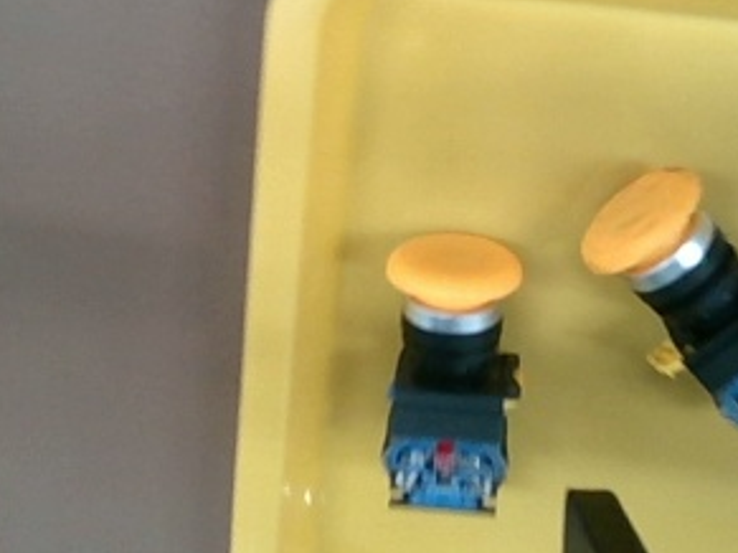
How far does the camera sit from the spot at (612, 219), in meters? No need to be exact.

0.28

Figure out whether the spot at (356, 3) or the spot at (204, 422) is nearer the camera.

spot at (356, 3)

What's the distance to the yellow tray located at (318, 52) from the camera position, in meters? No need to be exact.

0.25

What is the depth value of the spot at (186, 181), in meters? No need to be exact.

0.30

